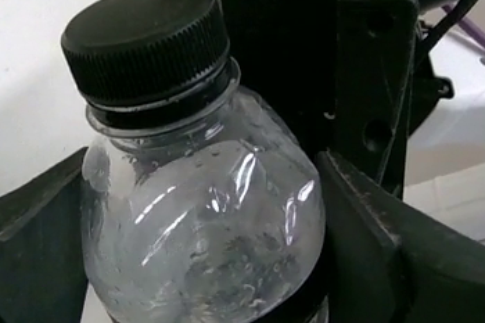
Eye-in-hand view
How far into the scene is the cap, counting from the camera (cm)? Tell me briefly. 11 centimetres, roughly.
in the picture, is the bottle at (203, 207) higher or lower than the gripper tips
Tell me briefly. The bottle at (203, 207) is lower in the picture.
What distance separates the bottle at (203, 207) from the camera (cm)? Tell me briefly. 12 centimetres from the camera.
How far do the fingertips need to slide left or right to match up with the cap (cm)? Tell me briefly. Close to 1 centimetre to the left.
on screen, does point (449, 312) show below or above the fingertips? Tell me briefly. In the image, point (449, 312) is below the fingertips.
